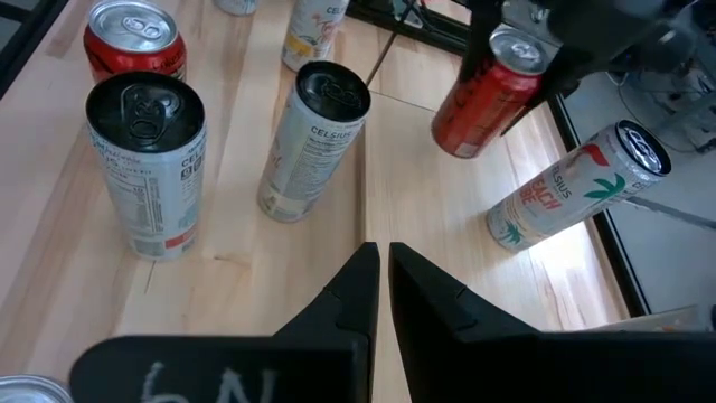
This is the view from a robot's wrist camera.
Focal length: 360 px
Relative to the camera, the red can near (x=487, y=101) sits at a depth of 32.0cm.
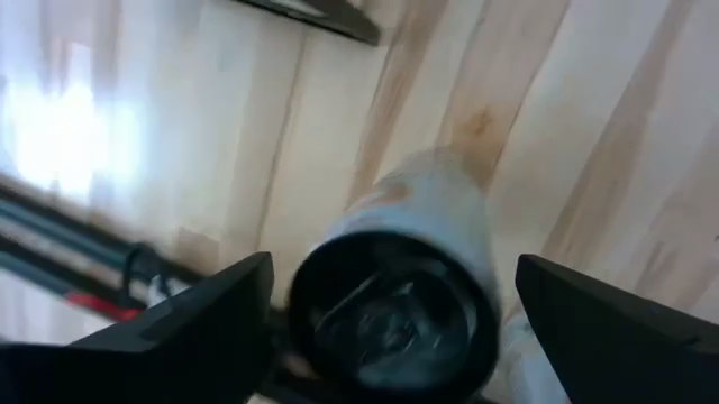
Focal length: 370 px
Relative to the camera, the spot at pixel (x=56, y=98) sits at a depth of 29.4cm.
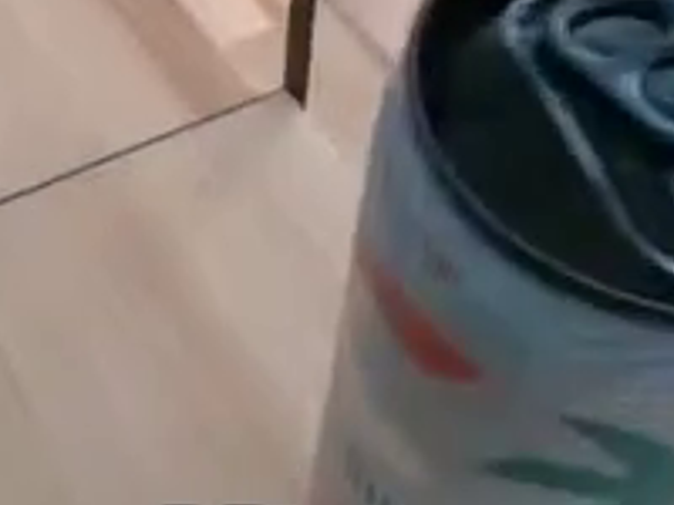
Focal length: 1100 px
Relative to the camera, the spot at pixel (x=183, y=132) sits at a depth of 31.1cm.
